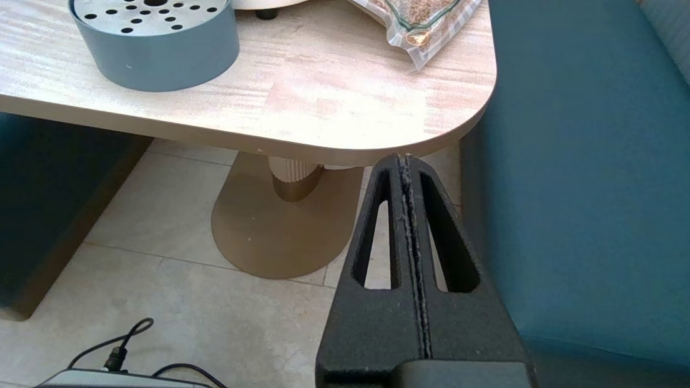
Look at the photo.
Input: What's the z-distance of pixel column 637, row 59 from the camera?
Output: ~1.026 meters.
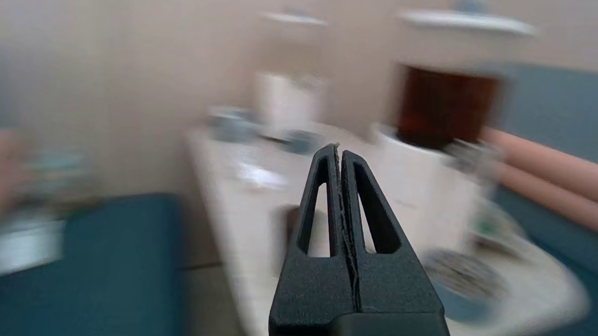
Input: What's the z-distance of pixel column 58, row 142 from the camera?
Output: ~1.213 meters.
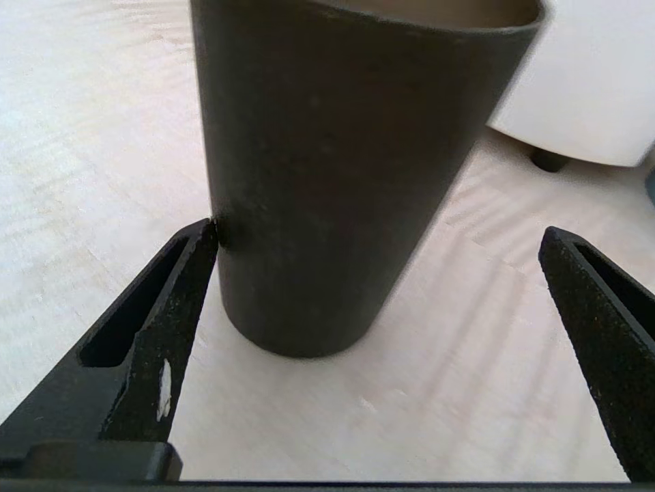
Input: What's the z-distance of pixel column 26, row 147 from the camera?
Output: ~0.232 meters.
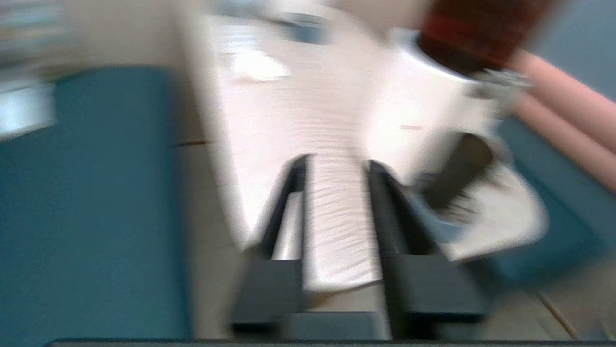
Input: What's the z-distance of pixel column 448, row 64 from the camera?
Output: ~0.502 meters.
